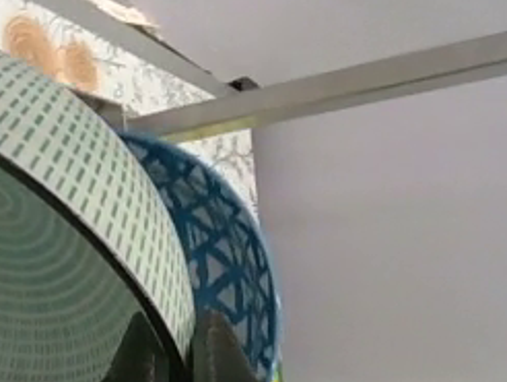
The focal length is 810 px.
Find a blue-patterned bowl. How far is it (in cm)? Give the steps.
Position in the image: (229, 271)
Endpoints: (174, 145), (273, 374)
Size in pixels = sqrt((273 - 174)^2 + (374 - 145)^2) = 249 px
Real size: about 7.5 cm
Depth = focal length * real size / size in pixels = 810 * 7.5 / 249 = 24.4 cm
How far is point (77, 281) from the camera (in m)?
0.161
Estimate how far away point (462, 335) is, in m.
0.566
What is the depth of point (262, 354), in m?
0.236
